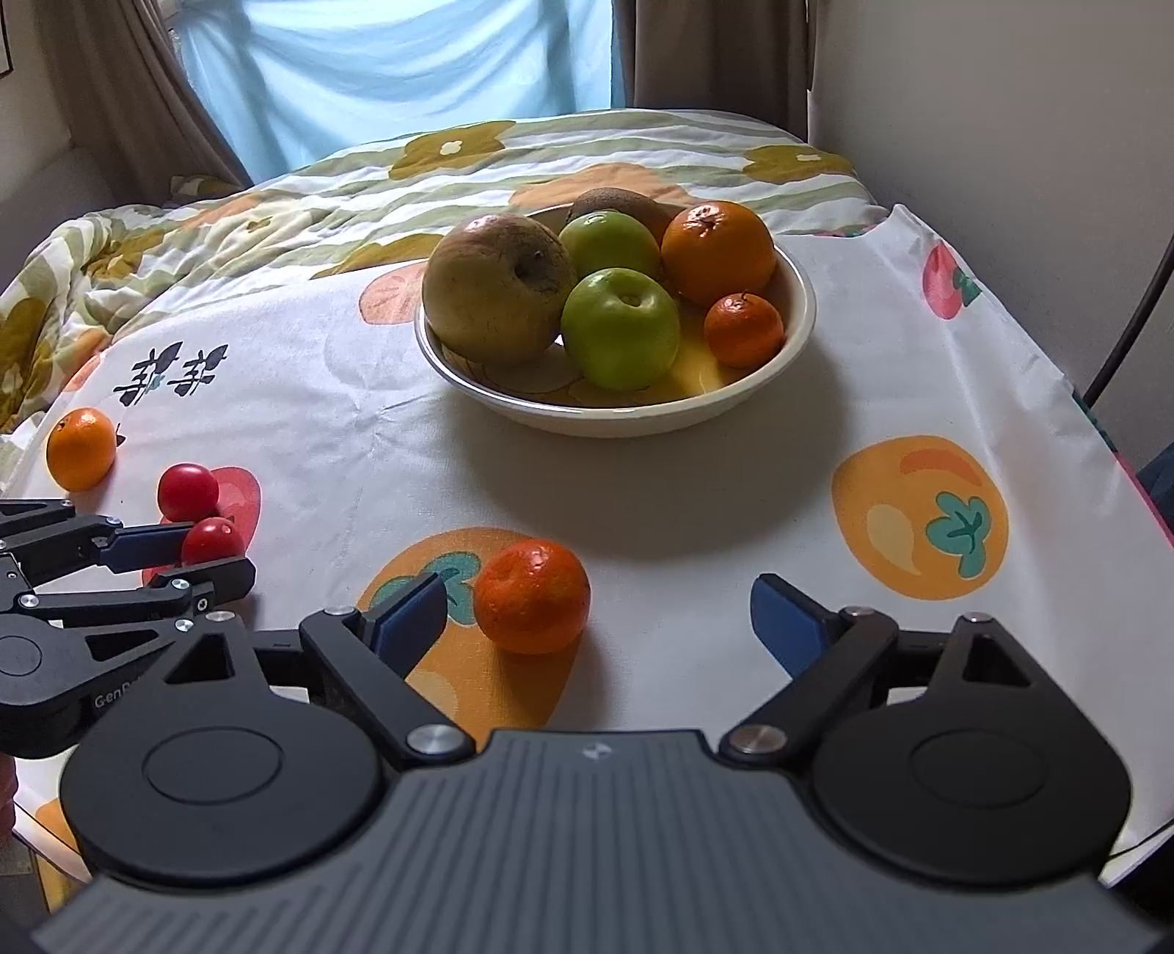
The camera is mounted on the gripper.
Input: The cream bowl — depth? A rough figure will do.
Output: 253 millimeters
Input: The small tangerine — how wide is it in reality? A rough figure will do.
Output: 38 millimeters
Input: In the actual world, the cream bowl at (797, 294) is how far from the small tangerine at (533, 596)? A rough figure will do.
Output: 195 millimeters
